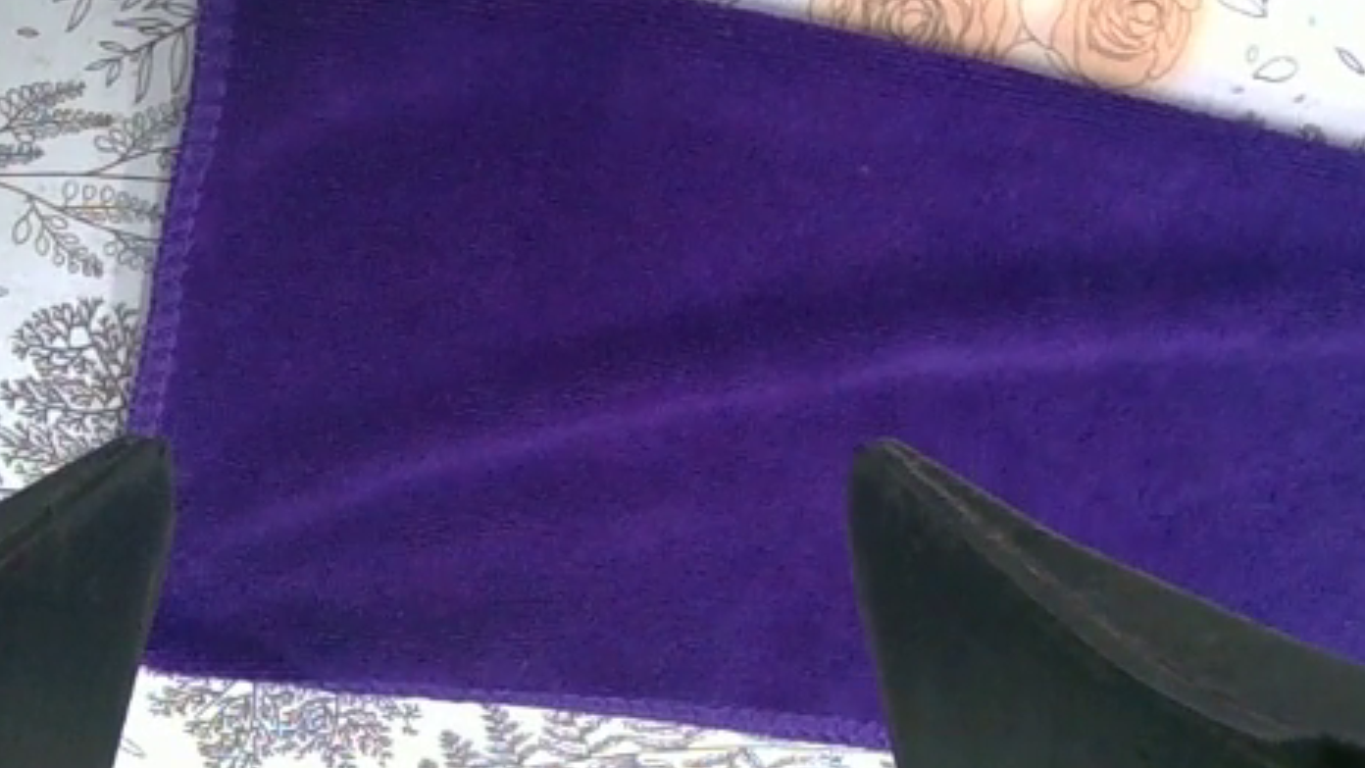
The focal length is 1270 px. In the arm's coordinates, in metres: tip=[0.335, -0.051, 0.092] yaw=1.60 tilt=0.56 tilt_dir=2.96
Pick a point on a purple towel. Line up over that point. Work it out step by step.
Purple towel: pixel (622, 242)
Going straight down, the gripper lands at: (455, 258)
Offset right in the image ≈ 0.031 m
Offset up in the image ≈ 0.002 m
Image right, in the arm's axes = (cos(yaw), sin(yaw)) = (cos(1.60), sin(1.60)) = (-0.029, 1.000)
Image up, in the arm's axes = (-sin(yaw), cos(yaw)) = (-1.000, -0.029)
Move = offset right * image right + offset up * image up = 0.031 * (-0.029, 1.000) + 0.002 * (-1.000, -0.029) = (-0.003, 0.031) m
New position = tip + move = (0.335, -0.051) + (-0.003, 0.031) = (0.332, -0.020) m
Distance to move = sqrt((-0.003)^2 + 0.031^2) = 0.031 m
Lined up to begin with (within 0.02 m)? 0.031 >= 0.02, so no
